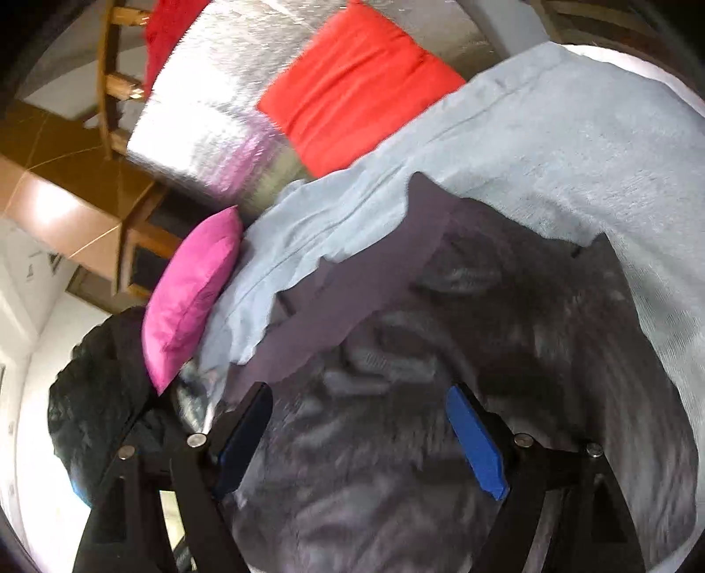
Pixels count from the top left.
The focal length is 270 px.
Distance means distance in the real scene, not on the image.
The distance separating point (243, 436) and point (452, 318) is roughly 0.12m.
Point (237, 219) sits 0.59m from the camera.
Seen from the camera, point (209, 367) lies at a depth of 0.59m.
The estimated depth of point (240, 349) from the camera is 0.51m.
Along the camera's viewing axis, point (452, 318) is 0.15m out.
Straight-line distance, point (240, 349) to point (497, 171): 0.52m.
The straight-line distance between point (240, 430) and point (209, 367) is 0.62m.
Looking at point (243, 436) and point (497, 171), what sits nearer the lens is point (243, 436).
